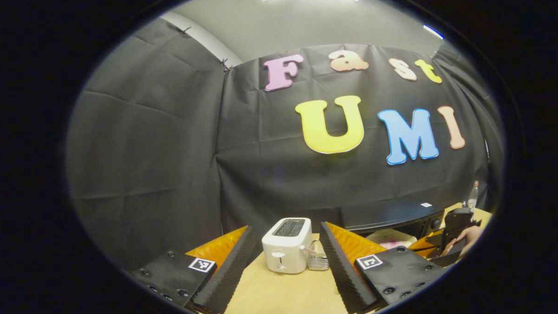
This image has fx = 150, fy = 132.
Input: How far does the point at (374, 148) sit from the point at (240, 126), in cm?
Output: I get 75.9 cm.
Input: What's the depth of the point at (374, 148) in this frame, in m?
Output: 0.613 m.
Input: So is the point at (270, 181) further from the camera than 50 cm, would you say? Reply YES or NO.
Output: YES
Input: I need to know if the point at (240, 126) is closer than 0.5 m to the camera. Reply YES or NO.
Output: NO
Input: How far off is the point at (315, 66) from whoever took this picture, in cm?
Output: 82.4 cm from the camera.
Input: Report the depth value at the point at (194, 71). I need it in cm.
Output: Close to 73.4 cm.
